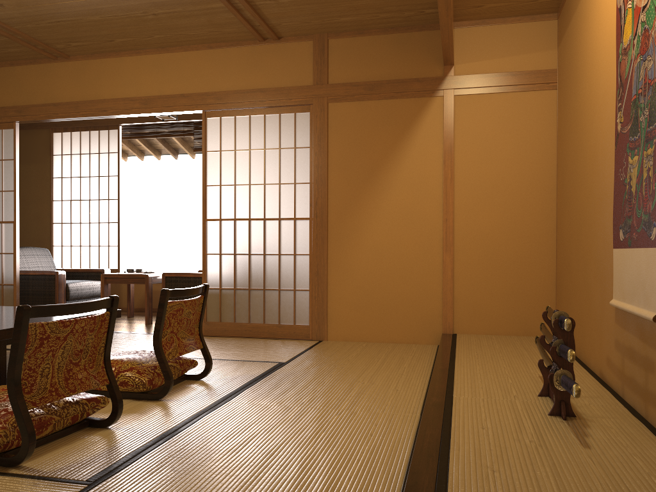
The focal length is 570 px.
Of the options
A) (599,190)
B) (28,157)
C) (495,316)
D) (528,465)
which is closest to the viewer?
(528,465)

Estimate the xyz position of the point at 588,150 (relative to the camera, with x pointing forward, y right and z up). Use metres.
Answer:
(3.18, 1.46, 0.60)

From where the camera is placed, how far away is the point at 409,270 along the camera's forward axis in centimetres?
448

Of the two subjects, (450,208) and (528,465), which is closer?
(528,465)

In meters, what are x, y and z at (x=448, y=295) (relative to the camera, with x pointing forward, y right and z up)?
(4.40, 0.94, -0.30)

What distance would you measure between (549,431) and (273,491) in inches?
39.3

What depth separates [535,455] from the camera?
177 cm

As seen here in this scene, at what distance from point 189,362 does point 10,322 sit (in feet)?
3.07

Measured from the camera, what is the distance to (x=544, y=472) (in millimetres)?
1630

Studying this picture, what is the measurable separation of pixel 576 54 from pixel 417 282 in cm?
193

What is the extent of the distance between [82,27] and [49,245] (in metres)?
3.56

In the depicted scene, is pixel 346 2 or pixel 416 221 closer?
pixel 346 2

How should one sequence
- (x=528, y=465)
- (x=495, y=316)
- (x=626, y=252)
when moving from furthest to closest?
(x=495, y=316) → (x=626, y=252) → (x=528, y=465)

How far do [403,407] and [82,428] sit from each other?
140 centimetres

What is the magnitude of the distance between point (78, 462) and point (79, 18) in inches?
143

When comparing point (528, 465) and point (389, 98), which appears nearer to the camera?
point (528, 465)

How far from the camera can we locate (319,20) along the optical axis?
4.35 m

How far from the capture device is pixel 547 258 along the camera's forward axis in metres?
4.25

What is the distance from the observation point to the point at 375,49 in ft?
14.9

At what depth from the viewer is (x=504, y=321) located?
4321mm

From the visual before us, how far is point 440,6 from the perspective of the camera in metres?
3.33

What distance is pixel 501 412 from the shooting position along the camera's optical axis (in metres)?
2.24

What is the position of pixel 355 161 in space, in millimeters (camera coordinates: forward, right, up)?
(4575, 219, 770)
